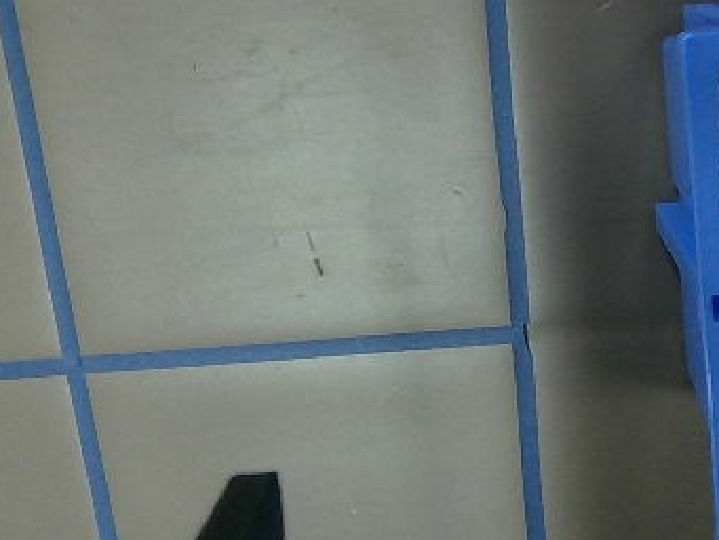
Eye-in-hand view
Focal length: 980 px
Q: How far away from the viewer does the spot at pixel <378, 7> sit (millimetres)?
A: 461
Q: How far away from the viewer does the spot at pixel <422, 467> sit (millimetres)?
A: 535
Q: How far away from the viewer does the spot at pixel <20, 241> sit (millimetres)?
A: 530
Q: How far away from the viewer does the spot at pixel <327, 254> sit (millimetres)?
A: 505
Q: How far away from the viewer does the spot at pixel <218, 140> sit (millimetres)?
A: 495
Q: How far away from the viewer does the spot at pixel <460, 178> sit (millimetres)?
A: 481
